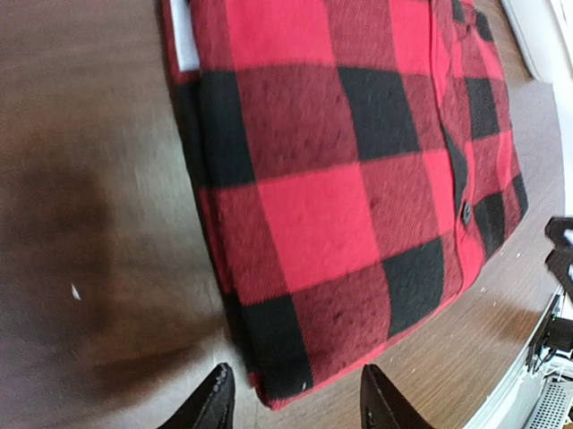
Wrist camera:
How much extra depth does the surface at (522, 263) have over the surface at (491, 118)?
4.9 inches.

Depth reading at the surface at (300, 166)?
4.0 inches.

Camera distance of the surface at (164, 303)?
3.9 inches.

Which one's further back, the surface at (432, 66) or the black button located at (466, 212)?
The black button located at (466, 212).

Where along the depth axis is the surface at (528, 291), counting from the camera?
12.5 inches.

What distance separates the surface at (491, 118) from the black button located at (466, 212)?
3.0 inches.

depth of the surface at (242, 122)
3.7 inches.

